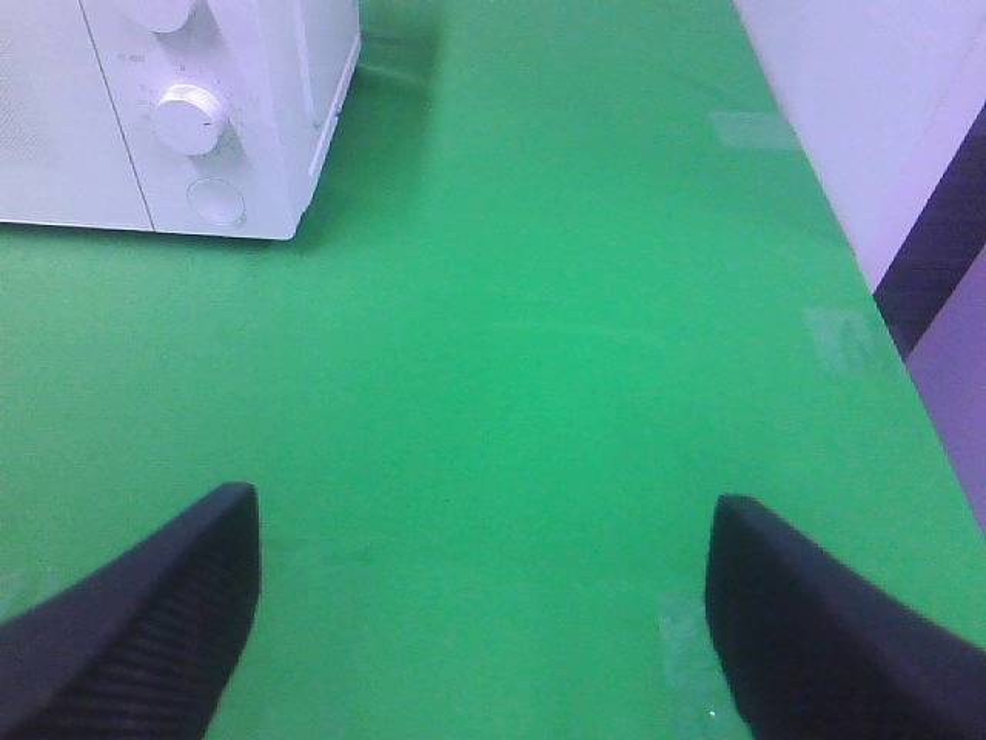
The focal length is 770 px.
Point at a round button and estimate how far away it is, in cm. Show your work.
Location: (190, 114)
Endpoints: (174, 150), (204, 89)
Size in the image = sqrt((204 - 174)^2 + (150 - 89)^2) = 68 px
Actual size ≈ 3.9 cm
Depth = focal length * actual size / size in the image = 770 * 3.9 / 68 = 44.2 cm
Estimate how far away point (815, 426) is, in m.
0.450
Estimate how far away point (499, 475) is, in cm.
41.3
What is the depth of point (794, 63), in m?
0.682
